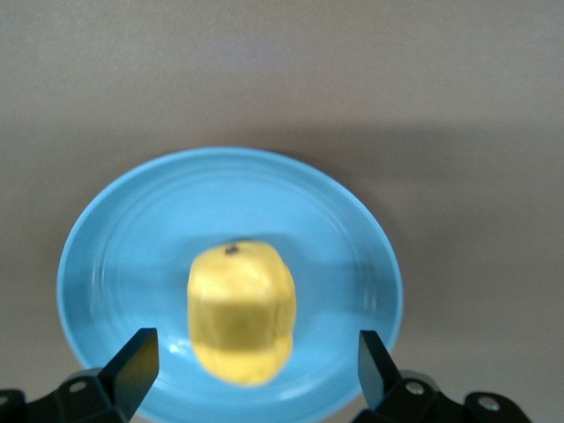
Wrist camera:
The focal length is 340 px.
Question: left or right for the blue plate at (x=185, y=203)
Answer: left

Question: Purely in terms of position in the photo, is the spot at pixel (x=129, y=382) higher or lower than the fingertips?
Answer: lower

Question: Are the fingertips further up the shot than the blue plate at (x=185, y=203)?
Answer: no

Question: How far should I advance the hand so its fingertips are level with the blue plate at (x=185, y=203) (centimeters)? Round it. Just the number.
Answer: 4

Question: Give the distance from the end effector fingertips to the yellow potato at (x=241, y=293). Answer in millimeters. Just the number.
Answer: 23

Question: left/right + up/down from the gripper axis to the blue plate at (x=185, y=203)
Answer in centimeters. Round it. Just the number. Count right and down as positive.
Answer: [-4, -6]

